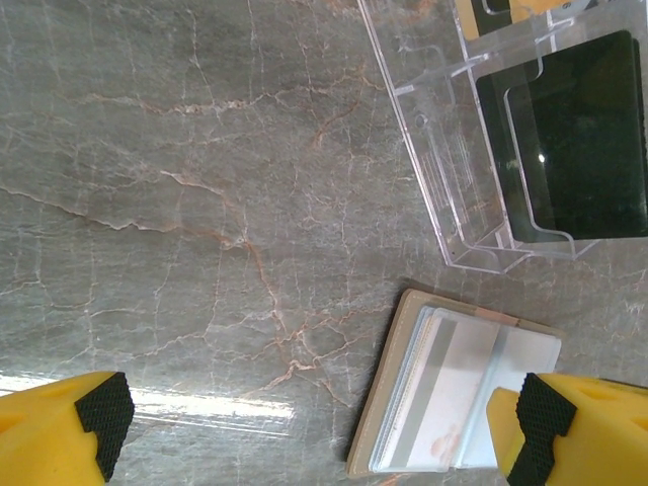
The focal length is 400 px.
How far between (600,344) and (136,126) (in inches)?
14.34

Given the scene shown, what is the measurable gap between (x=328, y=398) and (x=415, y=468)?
0.250 ft

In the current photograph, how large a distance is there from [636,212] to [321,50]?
0.153m

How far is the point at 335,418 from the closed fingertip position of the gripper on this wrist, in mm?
125

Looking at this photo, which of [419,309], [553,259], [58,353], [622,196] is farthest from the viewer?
[553,259]

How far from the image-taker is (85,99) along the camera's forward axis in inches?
5.13

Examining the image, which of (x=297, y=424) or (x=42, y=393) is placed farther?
(x=297, y=424)

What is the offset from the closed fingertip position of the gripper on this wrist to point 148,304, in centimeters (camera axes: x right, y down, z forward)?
(-6.7, -1.2, 5.8)

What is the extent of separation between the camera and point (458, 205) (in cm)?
21.6

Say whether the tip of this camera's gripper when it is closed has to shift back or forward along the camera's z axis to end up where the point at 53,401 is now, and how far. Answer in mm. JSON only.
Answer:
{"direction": "back", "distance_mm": 19}

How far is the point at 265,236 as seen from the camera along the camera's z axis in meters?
0.169

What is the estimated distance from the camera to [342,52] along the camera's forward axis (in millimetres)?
169

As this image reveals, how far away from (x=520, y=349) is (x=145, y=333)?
8.56 inches

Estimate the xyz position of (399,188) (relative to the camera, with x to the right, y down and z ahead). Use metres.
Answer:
(0.040, -0.027, 0.196)

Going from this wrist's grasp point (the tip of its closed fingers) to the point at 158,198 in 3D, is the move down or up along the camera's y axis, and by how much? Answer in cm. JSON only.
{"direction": "up", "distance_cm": 5.1}

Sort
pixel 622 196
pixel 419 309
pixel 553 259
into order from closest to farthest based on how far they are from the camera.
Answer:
1. pixel 622 196
2. pixel 419 309
3. pixel 553 259

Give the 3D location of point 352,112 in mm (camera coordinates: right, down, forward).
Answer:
(15, -58, 177)

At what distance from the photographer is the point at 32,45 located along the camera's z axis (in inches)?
4.79

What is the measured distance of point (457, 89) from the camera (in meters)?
0.201

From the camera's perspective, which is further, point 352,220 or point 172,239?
point 352,220

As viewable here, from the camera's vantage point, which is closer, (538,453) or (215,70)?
(538,453)

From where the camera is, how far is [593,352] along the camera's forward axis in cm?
31.6

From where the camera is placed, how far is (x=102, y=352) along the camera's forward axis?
147 mm

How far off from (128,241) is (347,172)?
0.314ft

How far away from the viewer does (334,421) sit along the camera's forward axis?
0.205m

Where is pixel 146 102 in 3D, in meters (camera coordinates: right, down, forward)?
(-0.061, -0.050, 0.139)
